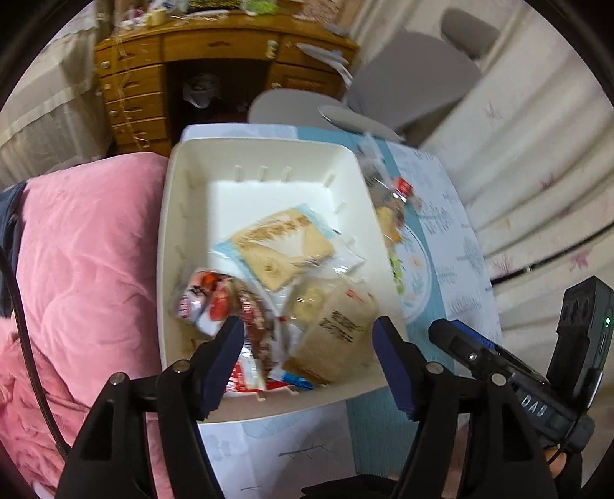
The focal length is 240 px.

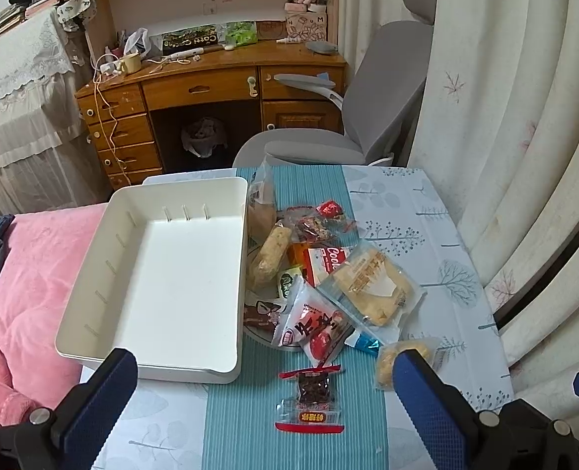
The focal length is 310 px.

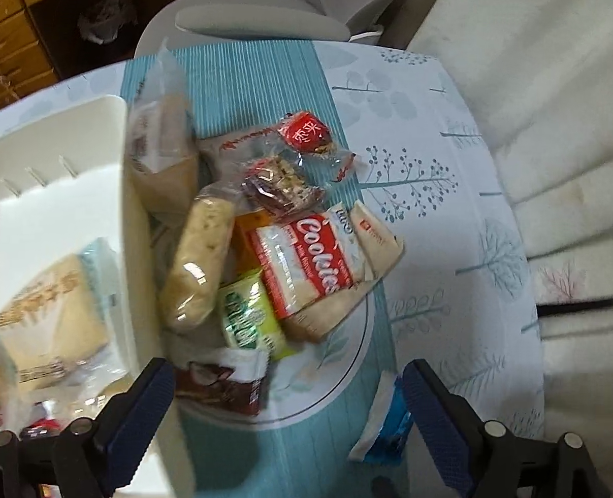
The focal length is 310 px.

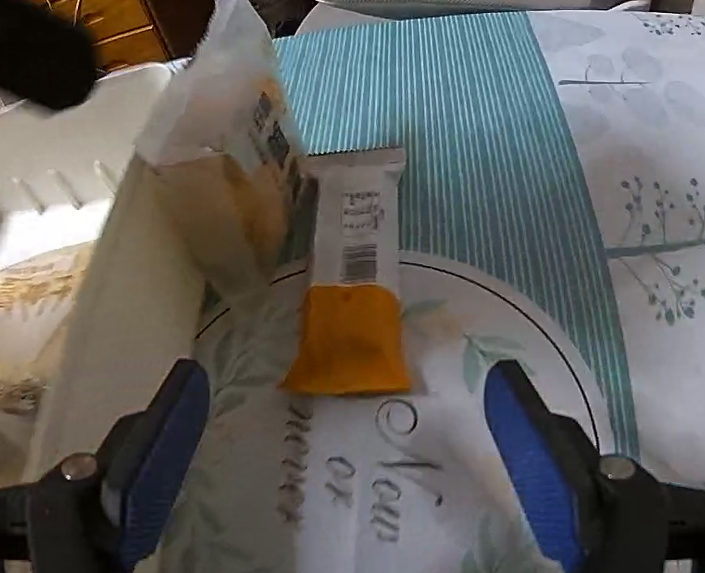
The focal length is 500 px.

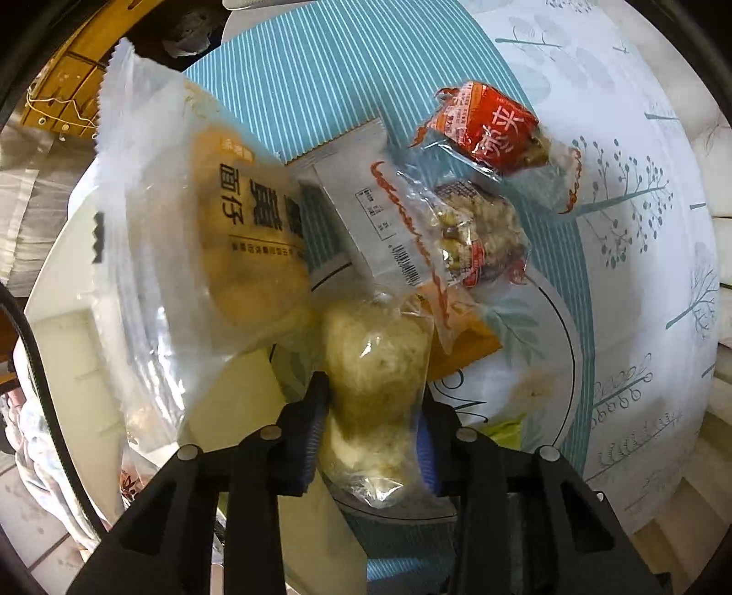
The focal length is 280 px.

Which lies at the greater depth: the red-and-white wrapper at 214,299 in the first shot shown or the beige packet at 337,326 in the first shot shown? the beige packet
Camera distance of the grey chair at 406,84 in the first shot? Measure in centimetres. ~56.0 cm
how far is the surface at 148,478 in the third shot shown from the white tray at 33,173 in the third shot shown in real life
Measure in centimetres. ~29.8 cm
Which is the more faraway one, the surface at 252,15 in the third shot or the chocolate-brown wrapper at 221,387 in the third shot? the surface at 252,15 in the third shot
